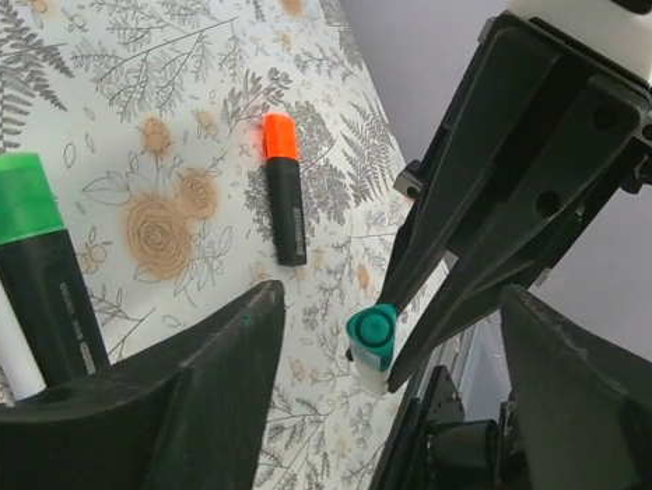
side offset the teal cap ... 0.4 cm left
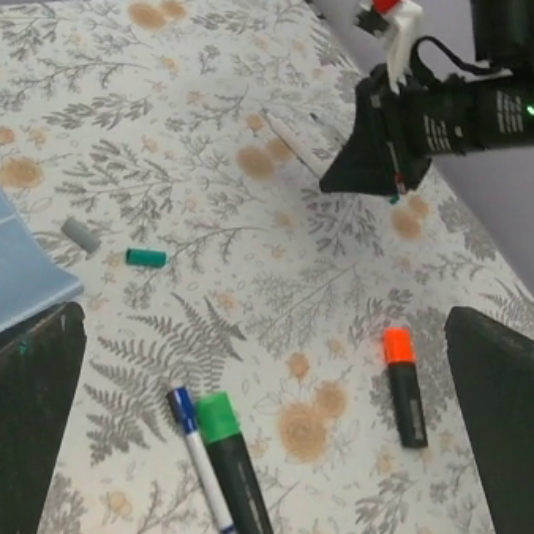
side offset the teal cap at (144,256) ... 10.0 cm left
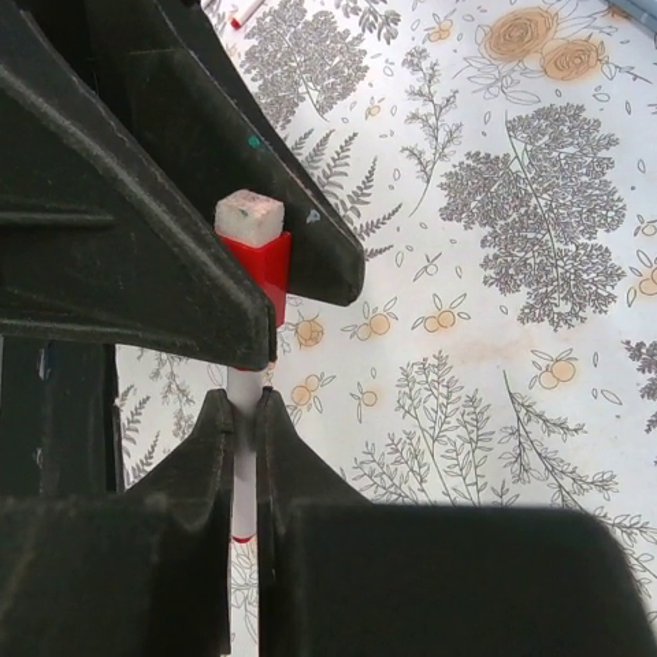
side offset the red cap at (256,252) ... 0.2 cm right
